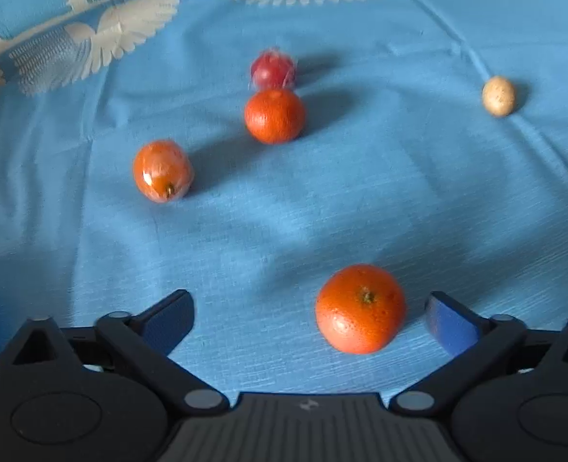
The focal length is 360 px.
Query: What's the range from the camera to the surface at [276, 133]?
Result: It's roughly 20.7 cm from the lens.
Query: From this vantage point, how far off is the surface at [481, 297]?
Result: Close to 15.0 cm.
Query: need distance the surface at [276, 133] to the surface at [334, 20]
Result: Best guess: 15.7 cm.
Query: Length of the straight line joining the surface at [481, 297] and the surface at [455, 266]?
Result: ~2.0 cm
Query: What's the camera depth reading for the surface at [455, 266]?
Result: Depth: 16.0 cm.
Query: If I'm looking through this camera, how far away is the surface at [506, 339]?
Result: Roughly 7.8 cm from the viewpoint.
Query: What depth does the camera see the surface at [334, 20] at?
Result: Roughly 28.1 cm from the viewpoint.
